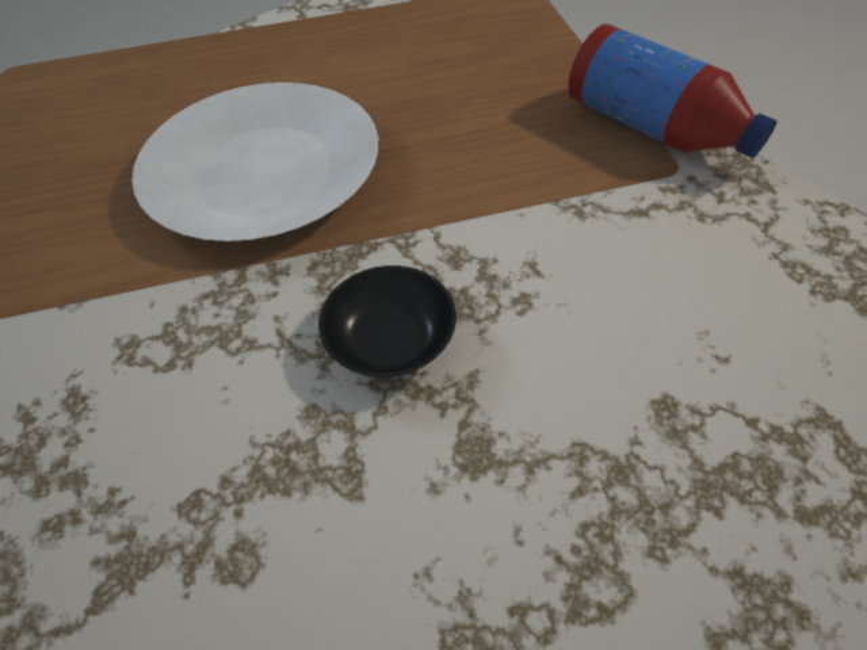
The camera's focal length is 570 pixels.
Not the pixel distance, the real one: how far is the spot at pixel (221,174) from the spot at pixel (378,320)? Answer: 20.7 cm
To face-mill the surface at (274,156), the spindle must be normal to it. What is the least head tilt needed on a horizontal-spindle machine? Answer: 90 deg
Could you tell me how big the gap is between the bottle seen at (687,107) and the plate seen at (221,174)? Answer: 17.0 cm
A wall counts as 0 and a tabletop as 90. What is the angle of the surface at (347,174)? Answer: 66 deg
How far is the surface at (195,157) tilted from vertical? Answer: 69 deg
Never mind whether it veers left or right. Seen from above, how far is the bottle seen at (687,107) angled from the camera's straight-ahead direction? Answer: 42 deg
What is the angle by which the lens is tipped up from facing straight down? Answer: 35 deg
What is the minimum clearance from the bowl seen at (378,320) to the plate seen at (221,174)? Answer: 6.2 cm
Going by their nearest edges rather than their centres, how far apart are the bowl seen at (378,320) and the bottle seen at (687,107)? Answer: 22.8 cm
